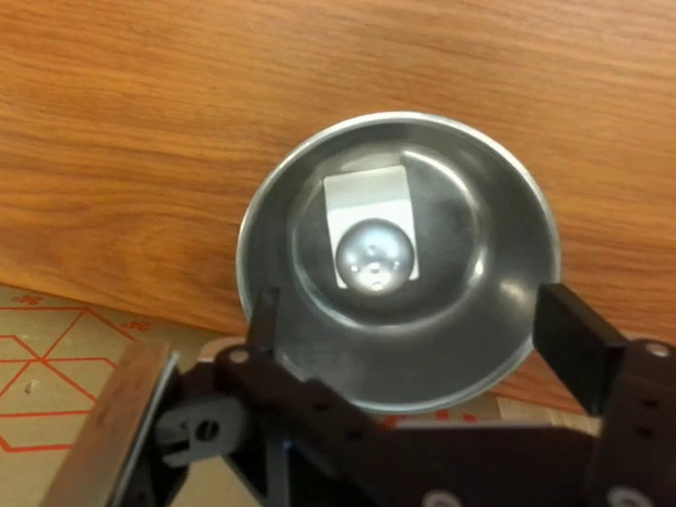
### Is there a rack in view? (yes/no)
no

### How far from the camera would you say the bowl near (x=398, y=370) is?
0.219 meters

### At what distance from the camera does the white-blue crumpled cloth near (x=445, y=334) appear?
I don't see any white-blue crumpled cloth in this image.

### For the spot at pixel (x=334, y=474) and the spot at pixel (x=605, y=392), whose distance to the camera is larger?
the spot at pixel (x=605, y=392)

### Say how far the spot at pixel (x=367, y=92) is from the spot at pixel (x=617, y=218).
0.124 meters

